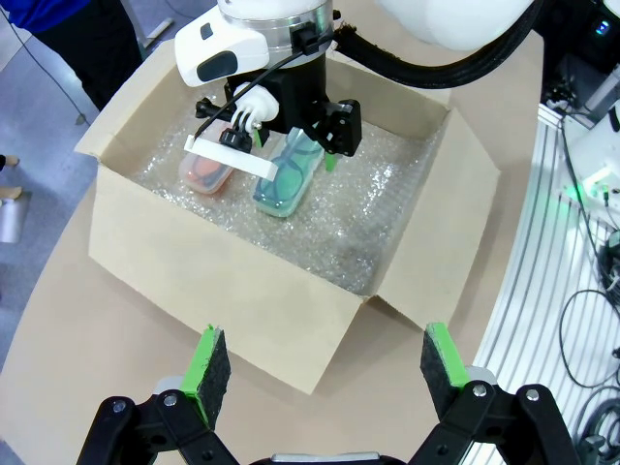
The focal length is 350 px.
What is the true 3D distance from the spot at pixel [19, 228] to the spot at pixel [514, 69]? Roughly is fine.
=> 2154 millimeters.
What is the depth value of the spot at pixel [19, 228]? Roughly is fine.
=> 1422 millimeters.
which one closer to camera, the spot at pixel [284, 216] or the spot at pixel [514, 69]?
=> The spot at pixel [284, 216].
Guess how far the spot at pixel [317, 344] is from the lens. Roughly is fine.
=> 335 millimeters.
please estimate depth for the spot at pixel [574, 98]
Roughly is fine.
=> 1648 millimeters.
I want to know how far the spot at pixel [67, 443] is from the camera. Roughly is fine.
=> 347 millimeters.
In this picture, how far from the camera is the spot at pixel [341, 278]? Roughly is fine.
=> 402 millimeters.
